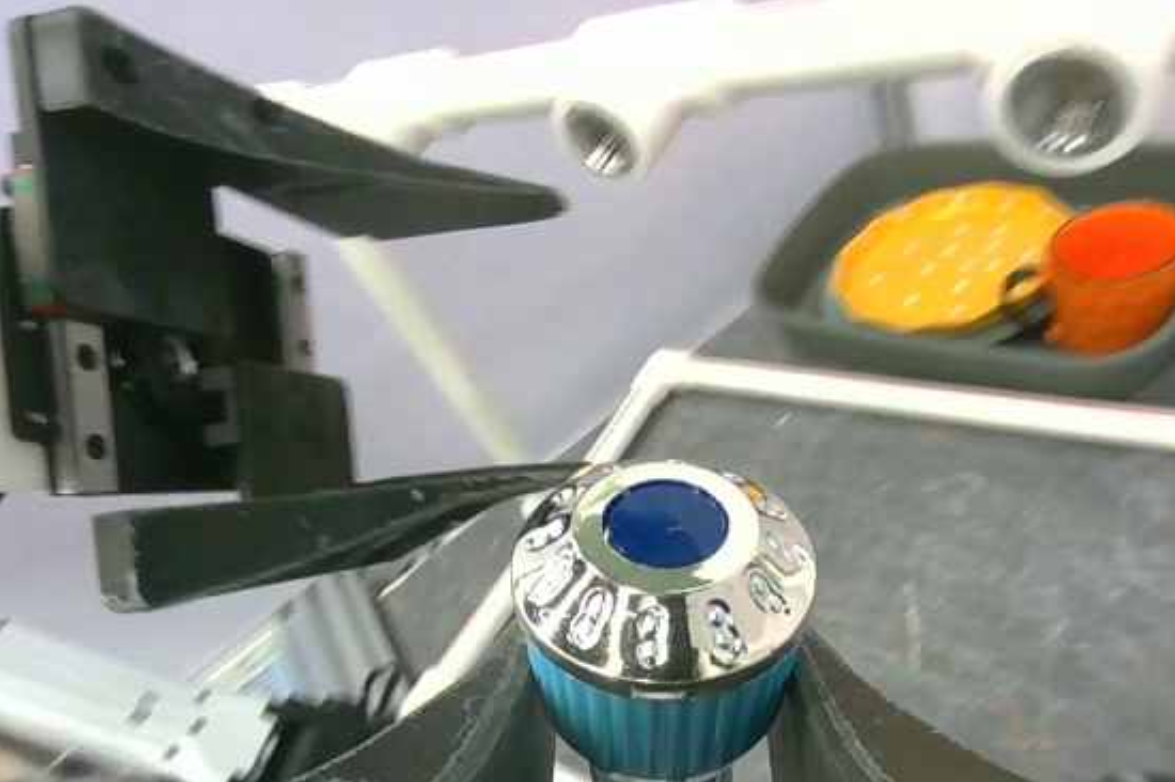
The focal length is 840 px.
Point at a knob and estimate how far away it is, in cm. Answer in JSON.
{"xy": [661, 575], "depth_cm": 9.5}
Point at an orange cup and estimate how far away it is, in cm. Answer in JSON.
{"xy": [1116, 266], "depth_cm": 57.4}
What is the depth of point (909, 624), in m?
0.551
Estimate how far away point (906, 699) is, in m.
0.519
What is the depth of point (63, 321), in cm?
17.9
